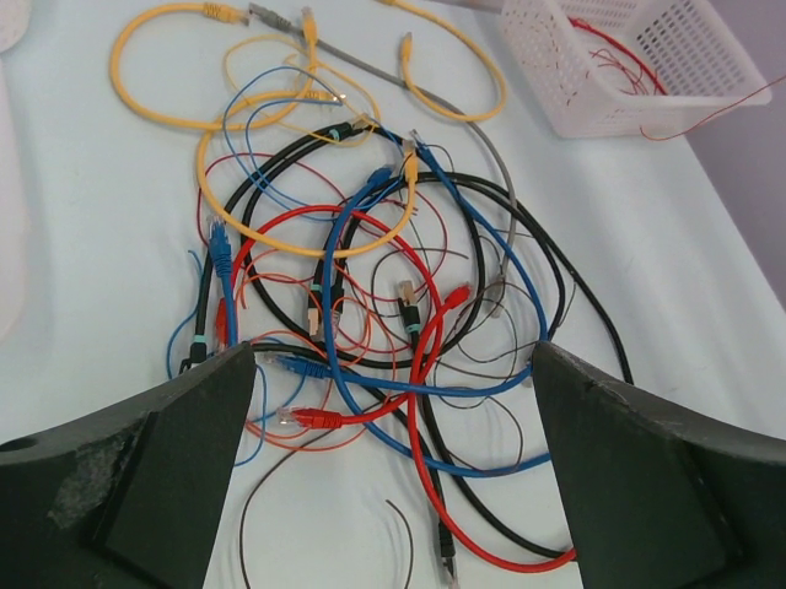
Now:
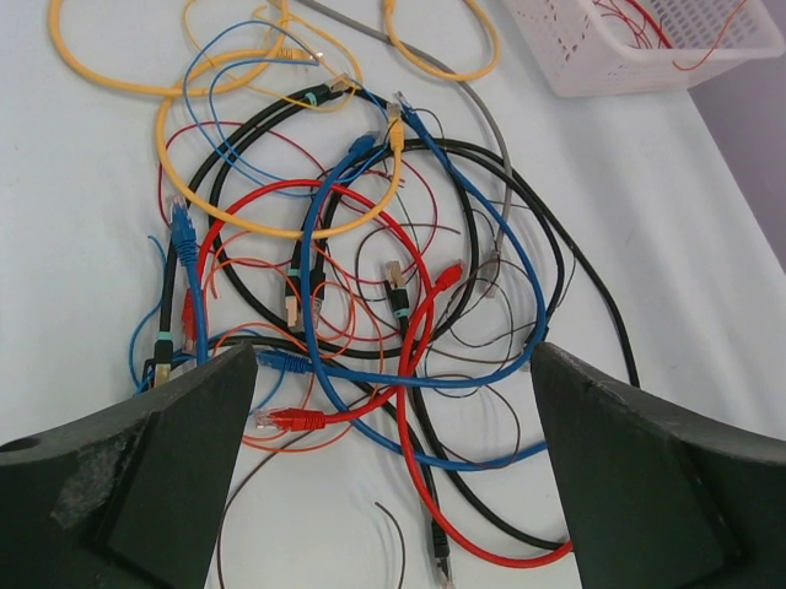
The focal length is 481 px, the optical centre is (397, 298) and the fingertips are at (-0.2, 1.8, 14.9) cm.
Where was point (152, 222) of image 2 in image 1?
[191, 239]
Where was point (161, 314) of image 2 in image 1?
[196, 320]
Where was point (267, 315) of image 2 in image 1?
[290, 325]
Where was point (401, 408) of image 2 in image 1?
[411, 414]
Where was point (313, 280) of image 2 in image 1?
[334, 295]
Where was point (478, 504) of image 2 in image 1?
[483, 510]
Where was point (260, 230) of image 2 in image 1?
[287, 248]
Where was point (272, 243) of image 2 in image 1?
[296, 261]
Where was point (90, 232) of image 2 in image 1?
[136, 246]
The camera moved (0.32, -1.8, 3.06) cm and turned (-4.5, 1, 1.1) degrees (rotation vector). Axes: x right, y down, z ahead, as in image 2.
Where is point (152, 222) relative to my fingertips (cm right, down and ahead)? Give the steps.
In image 1: (191, 239)
Lens distortion: small
With the camera's turn undone = (191, 239) rotated by (4.5, -1, -1.1) degrees = (177, 204)
Disparity in x = 177 - 152 = 25 px
Pixels from centre = 177 - 397 = -220 px
Depth = (focal length * move right - pixels from centre * move ahead) / disparity = (481 * 0.32 - (-220) * 3.06) / 25 = (153.92 - (-673.2)) / 25 = 827.12 / 25 = 33.1 cm
Right of the camera = (x - centre x) * depth / focal length = (152 - 397) * 33.1 / 481 = -16.9 cm
Down from the camera = (y - centre y) * depth / focal length = (222 - 298) * 33.1 / 481 = -5.2 cm
From the fingertips = (right, down, depth) - fingertips = (-16.9, -5.2, 33.1) - (-0.2, 1.8, 14.9) = (-16.7, -7.0, 18.2) cm
Would closing now pinch that exact spot? no
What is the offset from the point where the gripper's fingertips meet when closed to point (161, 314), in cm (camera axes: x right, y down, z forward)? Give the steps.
In image 1: (196, 320)
Lens distortion: small
With the camera's turn undone = (196, 320) rotated by (4.5, -1, -1.1) degrees = (186, 286)
Disparity in y = 286 - 314 = -28 px
Pixels from centre = 286 - 298 = -12 px
Depth = (focal length * move down - pixels from centre * move ahead) / disparity = (481 * (-1.8) - (-12) * 3.06) / (-28) = (-865.8 - (-36.72)) / (-28) = -829.08 / (-28) = 29.6 cm
Right of the camera = (x - centre x) * depth / focal length = (161 - 397) * 29.6 / 481 = -14.5 cm
Down from the camera = (y - centre y) * depth / focal length = (314 - 298) * 29.6 / 481 = 1.0 cm
From the fingertips = (right, down, depth) - fingertips = (-14.5, 1.0, 29.6) - (-0.2, 1.8, 14.9) = (-14.3, -0.8, 14.7) cm
Would closing now pinch that exact spot? no
